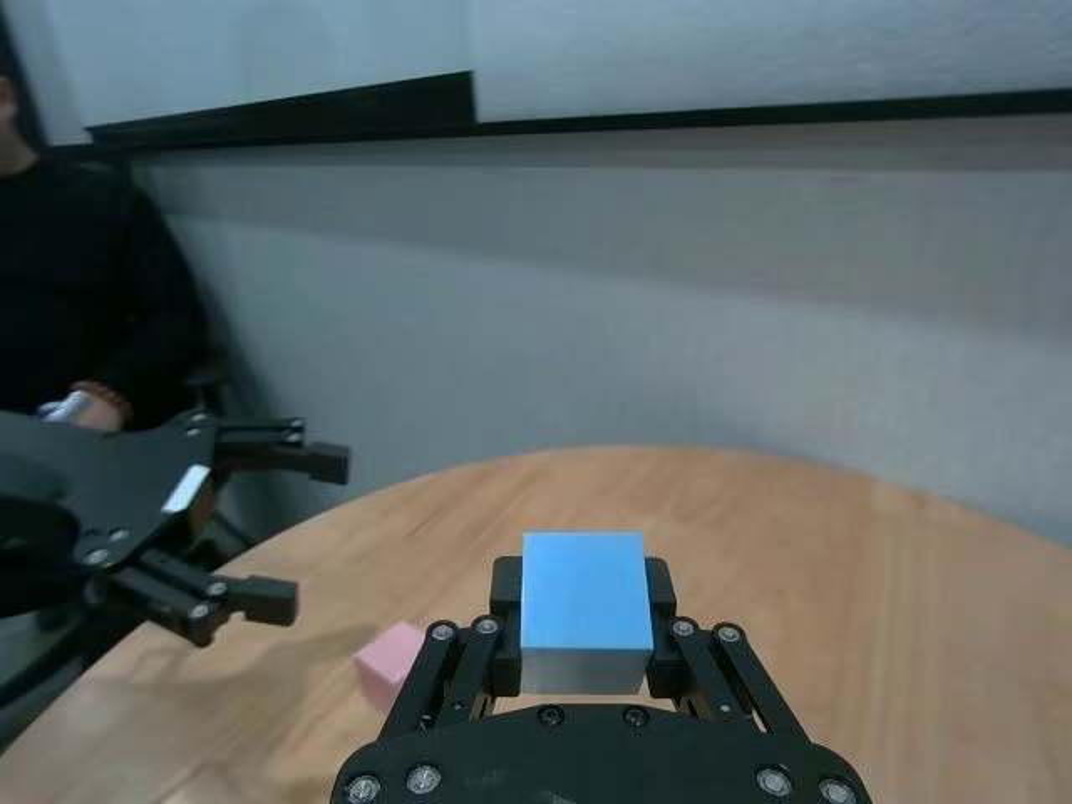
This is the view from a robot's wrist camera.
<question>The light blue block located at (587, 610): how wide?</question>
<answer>1.1 inches</answer>
